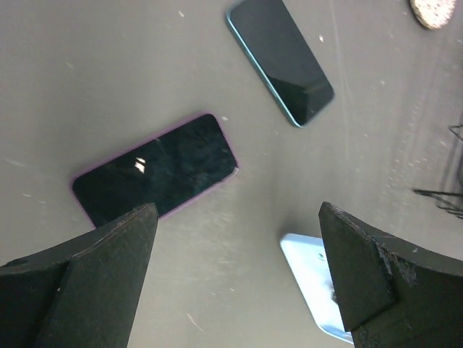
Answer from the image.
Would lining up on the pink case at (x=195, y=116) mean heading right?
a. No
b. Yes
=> a
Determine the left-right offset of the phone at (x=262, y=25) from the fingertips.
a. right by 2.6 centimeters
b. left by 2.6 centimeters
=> a
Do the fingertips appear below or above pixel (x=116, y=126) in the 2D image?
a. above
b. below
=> b
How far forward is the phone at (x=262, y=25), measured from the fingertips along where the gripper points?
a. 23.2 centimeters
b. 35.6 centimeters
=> a
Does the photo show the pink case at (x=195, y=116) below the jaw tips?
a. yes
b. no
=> b
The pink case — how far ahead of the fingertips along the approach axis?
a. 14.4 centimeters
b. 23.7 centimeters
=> a
